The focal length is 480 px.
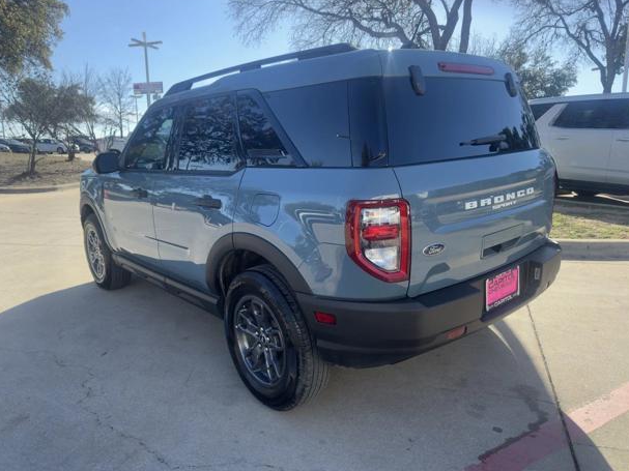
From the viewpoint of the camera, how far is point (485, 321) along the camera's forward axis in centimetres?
257

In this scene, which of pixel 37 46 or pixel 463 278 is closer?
pixel 463 278

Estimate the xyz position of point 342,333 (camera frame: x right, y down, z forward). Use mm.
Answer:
(135, 475, 2318)

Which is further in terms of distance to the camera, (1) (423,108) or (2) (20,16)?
(2) (20,16)

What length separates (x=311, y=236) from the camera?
2.34 meters

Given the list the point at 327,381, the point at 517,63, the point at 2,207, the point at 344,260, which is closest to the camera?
the point at 344,260

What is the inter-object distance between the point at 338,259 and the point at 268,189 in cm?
61

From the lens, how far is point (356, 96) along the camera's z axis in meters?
2.33

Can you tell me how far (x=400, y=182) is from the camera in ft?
7.25

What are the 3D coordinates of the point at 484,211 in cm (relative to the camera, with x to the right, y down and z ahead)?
(89, -12, 253)

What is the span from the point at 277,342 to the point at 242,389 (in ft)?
1.80

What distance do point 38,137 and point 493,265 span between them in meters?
18.1

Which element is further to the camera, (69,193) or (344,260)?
(69,193)

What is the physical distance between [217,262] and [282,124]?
3.22 ft

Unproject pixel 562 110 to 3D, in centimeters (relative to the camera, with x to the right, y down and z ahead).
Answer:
(429, -217, 838)

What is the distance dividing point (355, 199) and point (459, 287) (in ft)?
2.51

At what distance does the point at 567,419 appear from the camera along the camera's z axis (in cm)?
264

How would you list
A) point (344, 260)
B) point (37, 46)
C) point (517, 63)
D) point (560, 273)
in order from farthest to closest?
point (517, 63), point (37, 46), point (560, 273), point (344, 260)

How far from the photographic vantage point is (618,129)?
768 cm

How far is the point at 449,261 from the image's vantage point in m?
2.40

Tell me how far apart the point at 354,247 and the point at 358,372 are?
136 cm

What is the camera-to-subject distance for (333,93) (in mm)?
2430

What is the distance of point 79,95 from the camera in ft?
68.0
